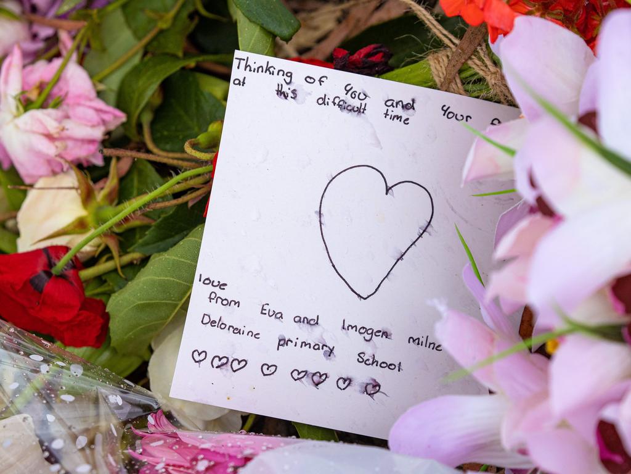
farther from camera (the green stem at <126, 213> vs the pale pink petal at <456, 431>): green stem
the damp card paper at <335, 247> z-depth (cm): 33.2
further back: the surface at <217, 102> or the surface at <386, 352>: surface at <217, 102>
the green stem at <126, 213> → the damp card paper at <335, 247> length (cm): 8.0
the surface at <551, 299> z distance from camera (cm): 22.2
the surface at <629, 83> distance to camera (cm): 22.8
